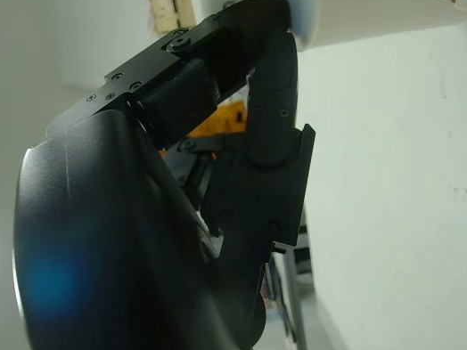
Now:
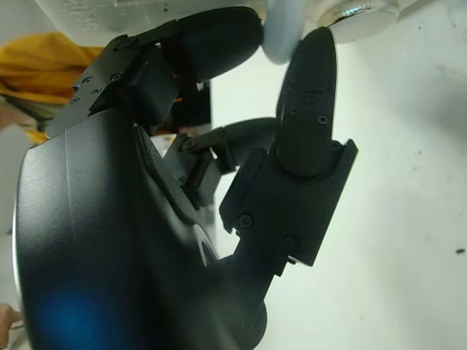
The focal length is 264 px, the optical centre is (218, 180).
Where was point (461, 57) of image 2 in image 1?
out of view
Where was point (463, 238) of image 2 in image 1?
out of view
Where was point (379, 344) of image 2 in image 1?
out of view
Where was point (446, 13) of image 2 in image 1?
out of view
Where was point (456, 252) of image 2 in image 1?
out of view
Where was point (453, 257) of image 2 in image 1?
out of view
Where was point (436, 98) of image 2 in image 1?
out of view
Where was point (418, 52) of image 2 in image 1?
out of view
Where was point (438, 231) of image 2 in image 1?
out of view
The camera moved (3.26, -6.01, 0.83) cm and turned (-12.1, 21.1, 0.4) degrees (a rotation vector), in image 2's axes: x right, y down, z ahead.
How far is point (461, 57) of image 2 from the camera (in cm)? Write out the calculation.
Same point in image 1: out of view, so can't triangulate
Depth: about 11.1 cm
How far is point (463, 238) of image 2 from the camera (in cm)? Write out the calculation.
Same point in image 1: out of view, so can't triangulate
Depth: about 12.8 cm
